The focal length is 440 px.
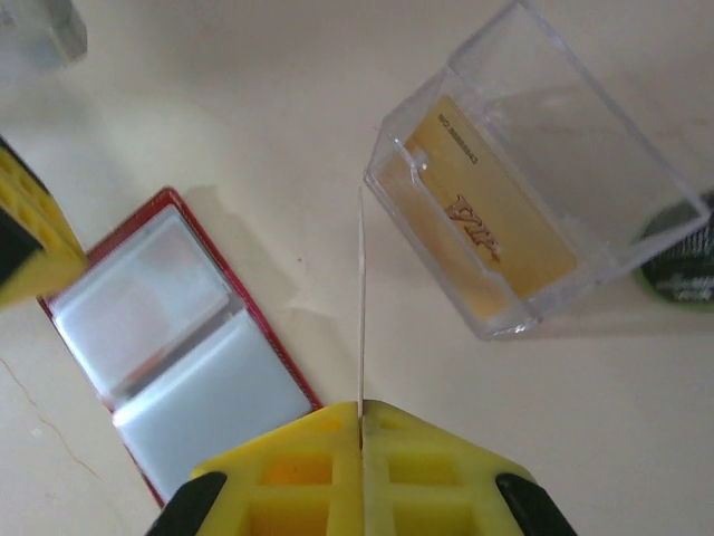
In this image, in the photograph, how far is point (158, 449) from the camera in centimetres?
22.3

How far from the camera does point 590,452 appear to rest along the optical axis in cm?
19.9

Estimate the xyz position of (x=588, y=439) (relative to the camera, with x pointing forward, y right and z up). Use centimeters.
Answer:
(20.0, 10.7, -7.9)

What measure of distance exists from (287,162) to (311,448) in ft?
0.614

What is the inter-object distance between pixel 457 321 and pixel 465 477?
0.505 ft

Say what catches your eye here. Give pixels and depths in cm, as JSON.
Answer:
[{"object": "counter", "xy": [224, 112], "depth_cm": 24.3}, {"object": "card holder", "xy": [169, 324], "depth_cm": 23.0}, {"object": "credit card", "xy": [362, 303], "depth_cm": 22.2}]

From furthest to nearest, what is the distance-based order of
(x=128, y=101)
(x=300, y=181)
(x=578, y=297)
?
(x=128, y=101) > (x=300, y=181) > (x=578, y=297)

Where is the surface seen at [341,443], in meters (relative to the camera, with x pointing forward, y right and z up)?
(0.072, -0.002, -0.029)

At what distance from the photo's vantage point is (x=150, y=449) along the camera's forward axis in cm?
22.4

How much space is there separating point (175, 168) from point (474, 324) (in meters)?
0.183

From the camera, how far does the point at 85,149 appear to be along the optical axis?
10.12 inches

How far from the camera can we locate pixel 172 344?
0.229 m

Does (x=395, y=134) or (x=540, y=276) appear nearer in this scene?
(x=540, y=276)

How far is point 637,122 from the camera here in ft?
0.677

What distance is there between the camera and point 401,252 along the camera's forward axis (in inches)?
8.69

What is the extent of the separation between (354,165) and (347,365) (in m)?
0.103

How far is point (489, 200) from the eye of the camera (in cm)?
17.1

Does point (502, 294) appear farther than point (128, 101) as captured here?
No
